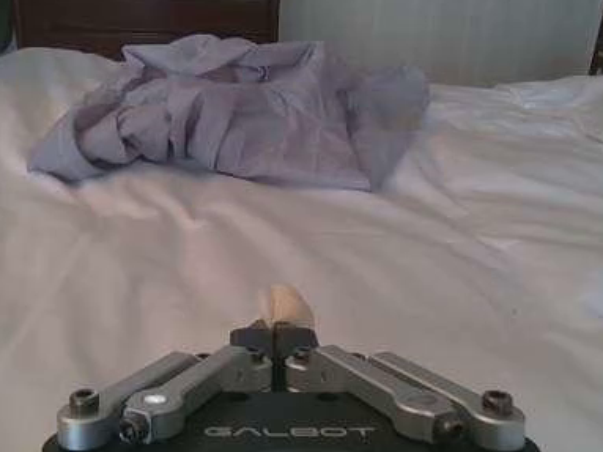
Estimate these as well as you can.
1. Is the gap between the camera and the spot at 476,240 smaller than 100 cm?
Yep
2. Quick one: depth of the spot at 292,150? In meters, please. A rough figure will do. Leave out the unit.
0.69
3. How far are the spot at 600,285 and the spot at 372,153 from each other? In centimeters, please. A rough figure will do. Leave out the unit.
30
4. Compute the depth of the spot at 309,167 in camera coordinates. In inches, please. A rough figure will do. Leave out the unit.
27
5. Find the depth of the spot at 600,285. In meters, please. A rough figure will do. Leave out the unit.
0.50
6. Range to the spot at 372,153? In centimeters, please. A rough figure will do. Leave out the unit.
73
